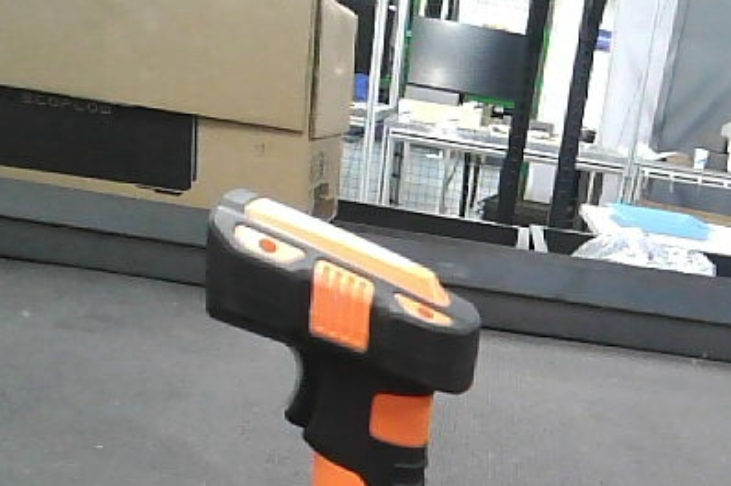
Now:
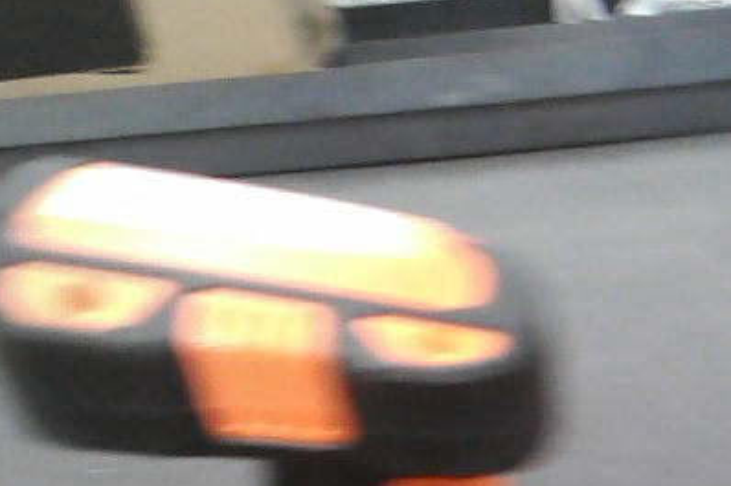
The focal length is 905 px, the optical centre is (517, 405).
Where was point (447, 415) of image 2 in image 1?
[408, 355]
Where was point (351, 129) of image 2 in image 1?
hidden
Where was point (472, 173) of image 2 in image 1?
hidden
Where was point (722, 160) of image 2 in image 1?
[614, 364]
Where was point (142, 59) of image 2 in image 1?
[183, 187]
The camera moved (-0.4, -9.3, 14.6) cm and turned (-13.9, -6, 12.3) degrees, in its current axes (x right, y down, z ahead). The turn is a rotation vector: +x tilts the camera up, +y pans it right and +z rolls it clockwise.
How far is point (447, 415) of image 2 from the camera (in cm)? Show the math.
Same point in image 1: (408, 355)
Lens distortion: small
Without the rotation = (408, 355) rotated by (13.9, 6, -12.3) degrees = (468, 146)
Parallax in y = 146 - 415 = -269 px
Pixels from centre = 146 - 405 = -259 px
Depth = (focal length × move down - pixels from centre × move ahead) / parallax = (905 × (-9.3) - (-259) × 14.6) / (-269) = (-8416.5 - (-3781.4)) / (-269) = -4635.1 / (-269) = 17.2 cm
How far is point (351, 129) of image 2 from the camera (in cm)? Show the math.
Same point in image 1: hidden, so can't triangulate
Estimated depth ≈ 73.9 cm
